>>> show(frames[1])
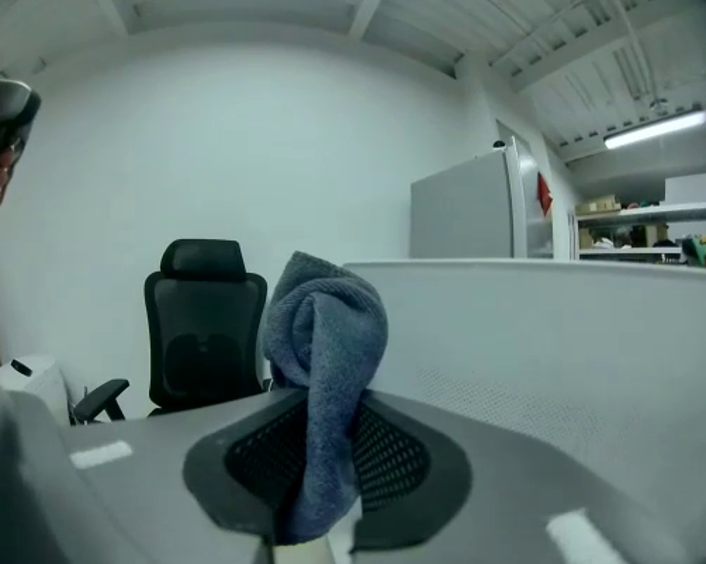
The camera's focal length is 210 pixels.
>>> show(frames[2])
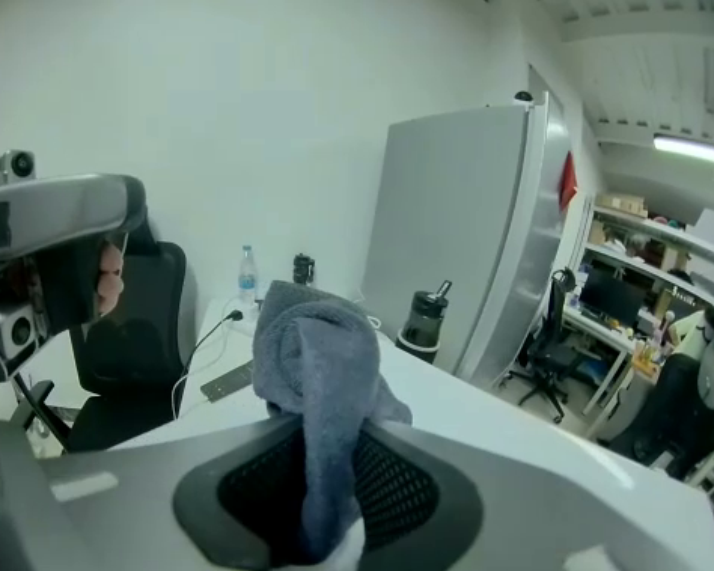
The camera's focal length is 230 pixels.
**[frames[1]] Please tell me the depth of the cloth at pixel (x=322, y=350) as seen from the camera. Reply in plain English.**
The distance between the lens and the cloth at pixel (x=322, y=350) is 89 mm.

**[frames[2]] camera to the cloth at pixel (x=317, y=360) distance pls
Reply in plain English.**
The range from the camera to the cloth at pixel (x=317, y=360) is 87 mm.

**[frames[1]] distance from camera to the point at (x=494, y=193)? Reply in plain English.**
The point at (x=494, y=193) has a depth from the camera of 672 mm.

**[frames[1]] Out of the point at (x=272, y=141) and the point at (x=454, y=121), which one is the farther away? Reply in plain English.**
Depth comparison of the point at (x=272, y=141) and the point at (x=454, y=121): the farther is the point at (x=454, y=121).

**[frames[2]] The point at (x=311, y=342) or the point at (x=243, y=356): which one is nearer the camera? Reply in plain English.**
Of the point at (x=311, y=342) and the point at (x=243, y=356), nearest the camera position is the point at (x=311, y=342).

